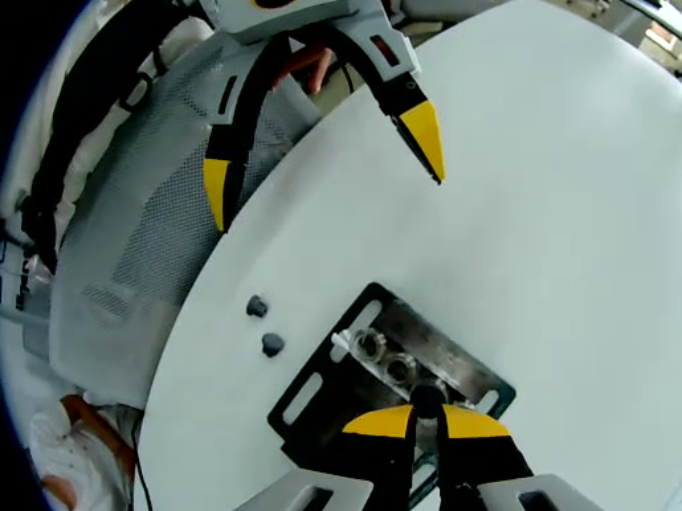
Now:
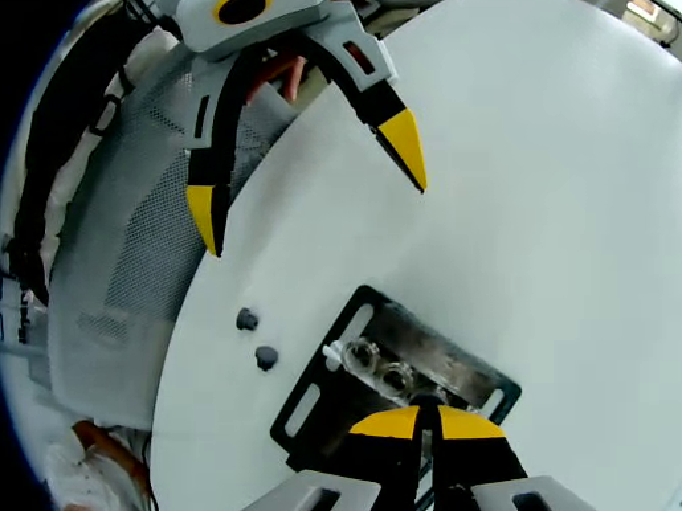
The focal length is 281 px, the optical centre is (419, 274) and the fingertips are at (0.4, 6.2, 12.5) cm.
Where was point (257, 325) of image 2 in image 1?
[266, 312]
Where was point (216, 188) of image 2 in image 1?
[232, 165]
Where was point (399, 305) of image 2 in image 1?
[405, 302]
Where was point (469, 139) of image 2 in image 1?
[483, 147]
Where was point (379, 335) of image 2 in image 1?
[387, 327]
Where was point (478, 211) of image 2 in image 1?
[486, 216]
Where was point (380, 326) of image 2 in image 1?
[388, 319]
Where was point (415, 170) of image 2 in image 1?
[433, 160]
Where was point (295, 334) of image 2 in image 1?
[304, 323]
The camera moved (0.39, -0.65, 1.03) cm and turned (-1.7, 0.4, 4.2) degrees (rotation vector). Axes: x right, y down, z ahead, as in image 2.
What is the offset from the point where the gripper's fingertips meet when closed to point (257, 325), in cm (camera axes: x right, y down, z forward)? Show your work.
In image 1: (266, 312)
Lens distortion: too large to triangulate
Estimated depth ≈ 20.2 cm
Right of the camera ≈ -13.4 cm
Down from the camera ≈ 4.2 cm
From the fingertips = (right, down, depth) - fingertips = (-13.4, 4.2, 20.2) - (0.4, 6.2, 12.5) = (-13.8, -2.0, 7.7) cm
If I closed now, would that point be between the fingertips? no
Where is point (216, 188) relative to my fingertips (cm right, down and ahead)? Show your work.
In image 1: (232, 165)
Lens distortion: too large to triangulate
Estimated depth ≈ 13.1 cm
Right of the camera ≈ -12.2 cm
Down from the camera ≈ -5.2 cm
From the fingertips = (right, down, depth) - fingertips = (-12.2, -5.2, 13.1) - (0.4, 6.2, 12.5) = (-12.6, -11.4, 0.6) cm
If I closed now, would that point be between the fingertips? no
